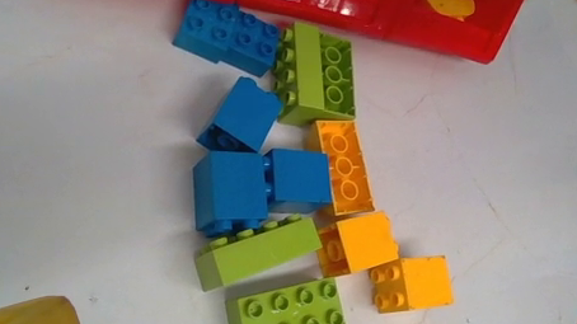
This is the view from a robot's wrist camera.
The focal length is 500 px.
Measured from the camera, the small yellow block seen at (404, 282) is 30.8cm away.
The span of the small yellow block seen at (404, 282) along its longest direction is 4.9cm.
From the image, the width of the small yellow block seen at (404, 282) is estimated at 3.0cm.
Measured from the camera, the blue brick seen at (240, 123) is 28.8cm away.
